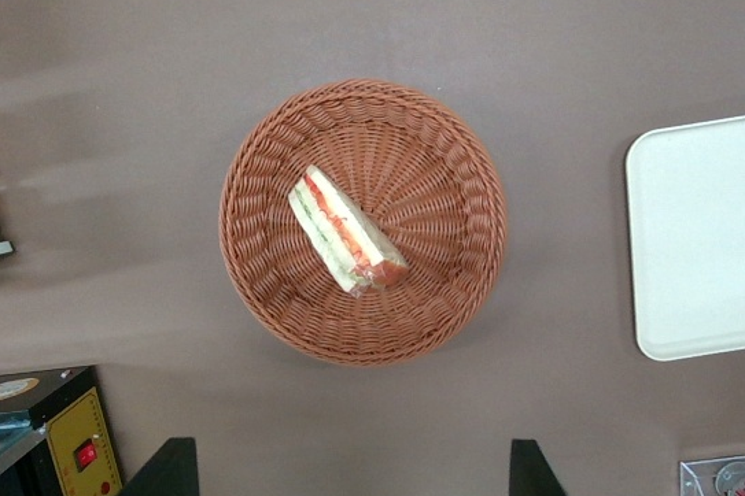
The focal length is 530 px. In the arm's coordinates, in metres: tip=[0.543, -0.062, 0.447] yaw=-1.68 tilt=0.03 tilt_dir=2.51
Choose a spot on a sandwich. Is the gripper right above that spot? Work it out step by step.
Sandwich: pixel (346, 232)
Going straight down, the gripper lands at: (387, 264)
Error right in the picture ~ -0.039 m
Error up in the picture ~ 0.028 m
Picture right, in the arm's axes = (cos(yaw), sin(yaw)) = (cos(-1.68), sin(-1.68)) = (-0.109, -0.994)
Picture up, in the arm's axes = (-sin(yaw), cos(yaw)) = (0.994, -0.109)
Move = error right * picture right + error up * picture up = -0.039 * (-0.109, -0.994) + 0.028 * (0.994, -0.109) = (0.032, 0.036) m
New position = tip + move = (0.543, -0.062) + (0.032, 0.036) = (0.575, -0.026) m
Length of the move = sqrt(0.032**2 + 0.036**2) = 0.048 m
Lined up (within 0.02 m)? 0.048 >= 0.02, so no
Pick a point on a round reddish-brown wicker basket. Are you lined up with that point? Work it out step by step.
Round reddish-brown wicker basket: pixel (250, 256)
Going straight down, the gripper lands at: (387, 264)
Error right in the picture ~ -0.149 m
Error up in the picture ~ -0.005 m
Picture right, in the arm's axes = (cos(yaw), sin(yaw)) = (cos(-1.68), sin(-1.68)) = (-0.109, -0.994)
Picture up, in the arm's axes = (-sin(yaw), cos(yaw)) = (0.994, -0.109)
Move = error right * picture right + error up * picture up = -0.149 * (-0.109, -0.994) + (-0.005) * (0.994, -0.109) = (0.011, 0.149) m
New position = tip + move = (0.543, -0.062) + (0.011, 0.149) = (0.554, 0.087) m
Length of the move = sqrt(0.011**2 + 0.149**2) = 0.149 m
Lined up (within 0.02 m)? 0.149 >= 0.02, so no
